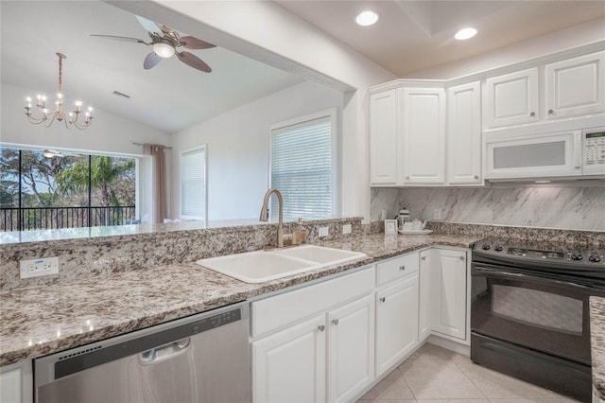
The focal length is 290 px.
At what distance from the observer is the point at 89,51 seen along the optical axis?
3.89 metres

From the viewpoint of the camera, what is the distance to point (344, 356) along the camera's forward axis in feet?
5.36

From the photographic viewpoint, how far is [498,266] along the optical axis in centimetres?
206

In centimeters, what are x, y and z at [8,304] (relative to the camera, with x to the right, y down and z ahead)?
(-103, 36, 103)

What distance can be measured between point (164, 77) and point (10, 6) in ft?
5.26

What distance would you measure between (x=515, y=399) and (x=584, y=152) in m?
1.69

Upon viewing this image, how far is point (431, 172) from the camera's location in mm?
2680

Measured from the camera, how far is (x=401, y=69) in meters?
3.15

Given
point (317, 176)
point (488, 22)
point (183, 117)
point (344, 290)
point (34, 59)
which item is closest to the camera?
point (344, 290)

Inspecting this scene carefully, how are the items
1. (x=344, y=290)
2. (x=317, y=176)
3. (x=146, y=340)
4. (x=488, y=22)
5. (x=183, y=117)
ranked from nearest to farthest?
(x=146, y=340)
(x=344, y=290)
(x=488, y=22)
(x=317, y=176)
(x=183, y=117)

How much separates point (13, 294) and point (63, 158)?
652cm

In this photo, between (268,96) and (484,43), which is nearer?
(484,43)

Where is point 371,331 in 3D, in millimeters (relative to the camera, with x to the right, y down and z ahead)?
(433, 810, 1824)

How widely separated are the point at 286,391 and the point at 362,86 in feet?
8.32

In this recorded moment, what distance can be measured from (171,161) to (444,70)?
20.4 feet

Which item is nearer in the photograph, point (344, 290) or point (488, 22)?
point (344, 290)

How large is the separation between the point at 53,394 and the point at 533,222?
3186 millimetres

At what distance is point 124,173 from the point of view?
6.89 metres

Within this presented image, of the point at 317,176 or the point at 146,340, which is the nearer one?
the point at 146,340

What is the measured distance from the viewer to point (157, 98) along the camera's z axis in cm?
516

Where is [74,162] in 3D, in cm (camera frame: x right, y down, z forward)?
(-490, -84, 628)

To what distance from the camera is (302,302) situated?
1.40m

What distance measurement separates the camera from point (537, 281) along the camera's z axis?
191 centimetres
